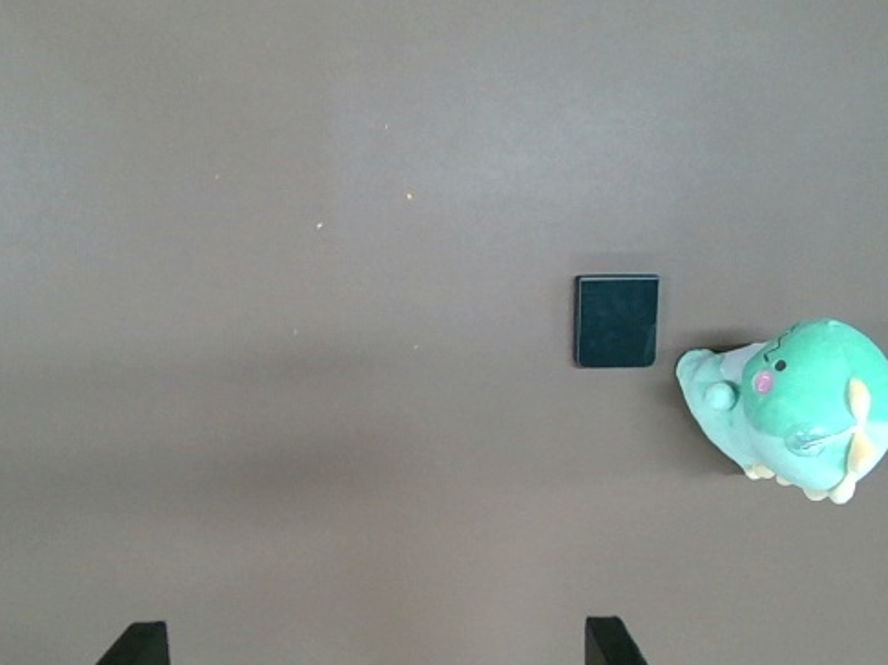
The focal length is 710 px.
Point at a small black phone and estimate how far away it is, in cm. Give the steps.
Position in the image: (616, 324)
Endpoints: (615, 274), (615, 368)
Span in the image = 368 - 274 = 94 px
Physical span ≈ 8.4 cm
Distance = focal length · physical span / span in the image = 710 · 8.4 / 94 = 63.4 cm
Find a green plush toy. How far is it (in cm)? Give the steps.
Position in the image: (795, 406)
Endpoints: (776, 337), (819, 500)
Span in the image = √((819 - 776)² + (500 - 337)²) = 169 px
Physical span ≈ 12.4 cm
Distance = focal length · physical span / span in the image = 710 · 12.4 / 169 = 52.1 cm
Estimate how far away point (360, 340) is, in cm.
64.5
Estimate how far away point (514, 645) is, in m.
0.703
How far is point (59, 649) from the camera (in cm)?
70.2
